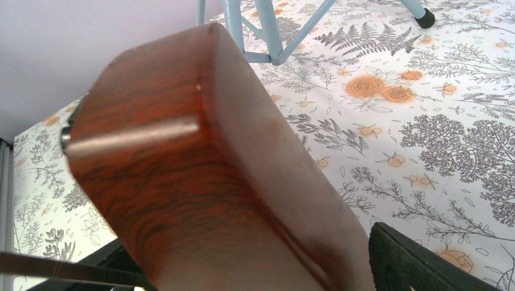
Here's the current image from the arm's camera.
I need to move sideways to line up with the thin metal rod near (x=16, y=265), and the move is 45 mm left.
